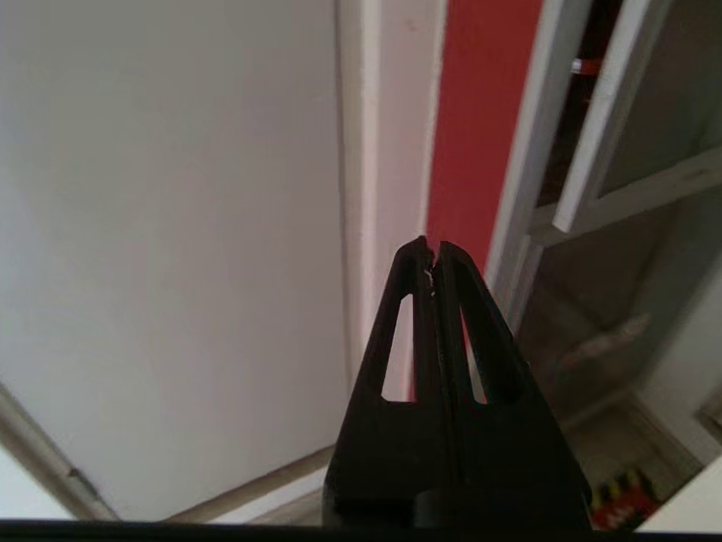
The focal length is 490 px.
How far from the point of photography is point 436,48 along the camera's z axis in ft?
1.960

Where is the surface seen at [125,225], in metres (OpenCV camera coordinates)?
(-0.282, -0.055, 0.600)

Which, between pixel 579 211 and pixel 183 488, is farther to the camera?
pixel 183 488

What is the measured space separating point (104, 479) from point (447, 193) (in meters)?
0.756

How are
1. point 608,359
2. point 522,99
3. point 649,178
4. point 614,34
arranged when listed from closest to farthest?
point 614,34 < point 522,99 < point 649,178 < point 608,359

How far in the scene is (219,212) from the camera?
64.0cm

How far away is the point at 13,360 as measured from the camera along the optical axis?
646 mm

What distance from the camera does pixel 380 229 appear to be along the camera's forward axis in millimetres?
774

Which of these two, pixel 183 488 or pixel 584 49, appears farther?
pixel 183 488

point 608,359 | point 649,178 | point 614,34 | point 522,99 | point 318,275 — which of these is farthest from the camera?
point 608,359

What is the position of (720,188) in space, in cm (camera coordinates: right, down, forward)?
(55.3, -12.7, 71.4)

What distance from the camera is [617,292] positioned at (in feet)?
2.521

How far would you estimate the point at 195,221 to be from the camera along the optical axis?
63.4 cm

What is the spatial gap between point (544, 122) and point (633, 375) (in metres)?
0.771

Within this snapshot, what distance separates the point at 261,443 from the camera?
0.983 metres

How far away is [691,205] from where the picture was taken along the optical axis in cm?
70.4

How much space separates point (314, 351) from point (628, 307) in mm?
556

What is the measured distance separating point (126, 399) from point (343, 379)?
385mm

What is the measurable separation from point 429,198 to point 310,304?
0.257m

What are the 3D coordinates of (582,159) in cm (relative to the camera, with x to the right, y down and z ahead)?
(25.0, -12.6, 53.7)

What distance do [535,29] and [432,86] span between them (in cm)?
16.8

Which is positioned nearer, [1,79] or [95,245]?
[1,79]

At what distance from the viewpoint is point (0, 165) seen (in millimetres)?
509
